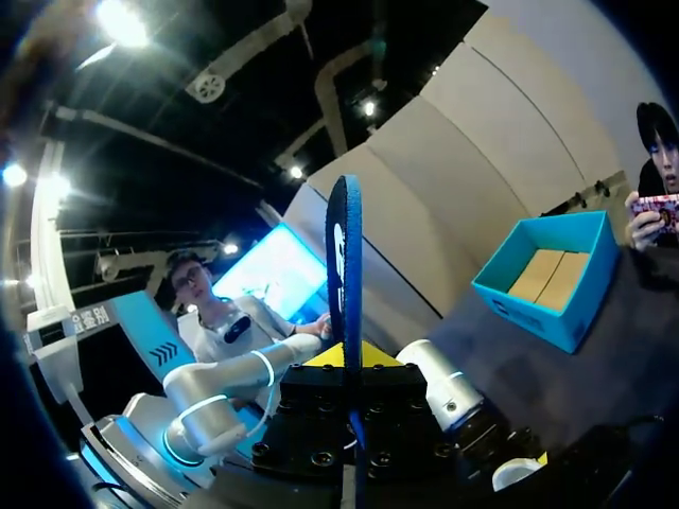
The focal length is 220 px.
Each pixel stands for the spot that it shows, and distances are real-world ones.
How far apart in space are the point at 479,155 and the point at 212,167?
15.042 ft

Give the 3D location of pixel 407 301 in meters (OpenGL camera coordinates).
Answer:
(0.451, -0.345, -1.832)

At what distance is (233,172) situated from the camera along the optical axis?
161.55 inches

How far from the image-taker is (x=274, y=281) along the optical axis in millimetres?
1746

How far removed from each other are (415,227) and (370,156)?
79.1 cm

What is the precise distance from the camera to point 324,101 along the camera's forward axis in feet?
12.874

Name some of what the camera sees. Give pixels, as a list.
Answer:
- insole (346, 266)

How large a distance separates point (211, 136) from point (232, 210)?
2243 millimetres

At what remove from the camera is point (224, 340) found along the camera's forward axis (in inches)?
29.21

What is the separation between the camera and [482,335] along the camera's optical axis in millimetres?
585

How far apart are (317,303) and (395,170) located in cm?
142.3

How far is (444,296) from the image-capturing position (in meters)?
1.822

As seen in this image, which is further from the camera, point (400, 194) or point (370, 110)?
point (370, 110)

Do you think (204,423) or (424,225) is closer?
(204,423)

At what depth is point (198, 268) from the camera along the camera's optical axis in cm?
77.5

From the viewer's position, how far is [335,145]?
16.457 feet

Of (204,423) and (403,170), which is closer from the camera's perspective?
(204,423)

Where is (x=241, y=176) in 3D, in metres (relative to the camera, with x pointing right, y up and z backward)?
(-2.572, 1.919, -4.359)
